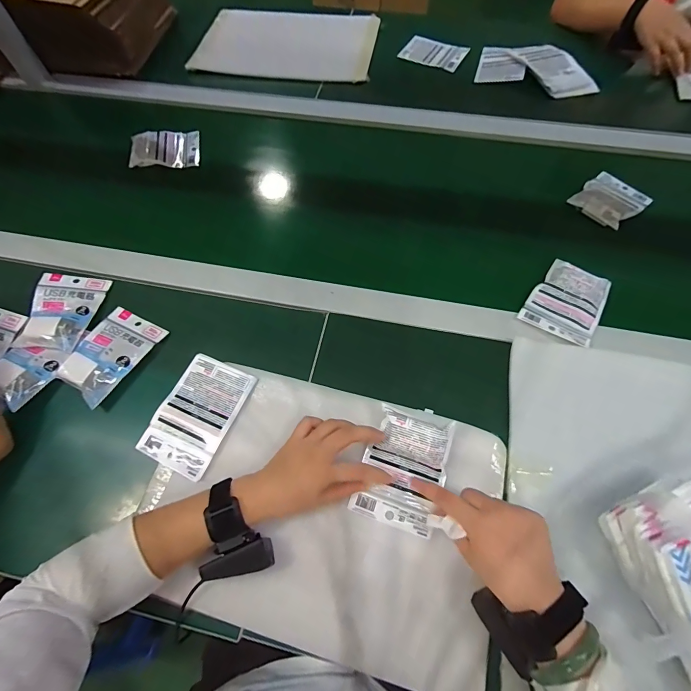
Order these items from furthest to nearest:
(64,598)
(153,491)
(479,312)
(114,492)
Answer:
(114,492)
(479,312)
(153,491)
(64,598)

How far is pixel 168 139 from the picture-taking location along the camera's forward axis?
28.34 inches

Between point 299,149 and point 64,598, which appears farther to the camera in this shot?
point 299,149

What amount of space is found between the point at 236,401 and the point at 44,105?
33.55 inches

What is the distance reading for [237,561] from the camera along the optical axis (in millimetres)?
375

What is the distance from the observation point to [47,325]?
514mm

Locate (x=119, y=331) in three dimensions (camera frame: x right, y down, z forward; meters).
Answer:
(-0.327, -0.021, 0.527)

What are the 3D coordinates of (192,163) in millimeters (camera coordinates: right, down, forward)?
(-307, -365, 728)

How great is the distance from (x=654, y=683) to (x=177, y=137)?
103.3 cm

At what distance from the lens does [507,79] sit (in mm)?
776

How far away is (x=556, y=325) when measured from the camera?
1.688 feet

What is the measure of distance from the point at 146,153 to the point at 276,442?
61.3 cm

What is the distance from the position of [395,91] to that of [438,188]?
0.229 meters

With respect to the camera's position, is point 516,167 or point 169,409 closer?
point 169,409

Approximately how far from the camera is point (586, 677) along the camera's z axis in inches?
11.24

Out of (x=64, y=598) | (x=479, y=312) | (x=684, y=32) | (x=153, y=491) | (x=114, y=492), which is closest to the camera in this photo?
(x=64, y=598)

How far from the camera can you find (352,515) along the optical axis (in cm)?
41.7

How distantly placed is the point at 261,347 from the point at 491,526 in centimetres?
54.9

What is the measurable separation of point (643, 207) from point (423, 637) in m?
0.722

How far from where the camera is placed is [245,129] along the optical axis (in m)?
0.904

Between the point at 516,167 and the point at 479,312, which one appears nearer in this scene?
the point at 479,312

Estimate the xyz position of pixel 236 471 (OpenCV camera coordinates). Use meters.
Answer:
(-0.132, 0.153, 0.440)

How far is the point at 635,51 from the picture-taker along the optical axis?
2.665 feet
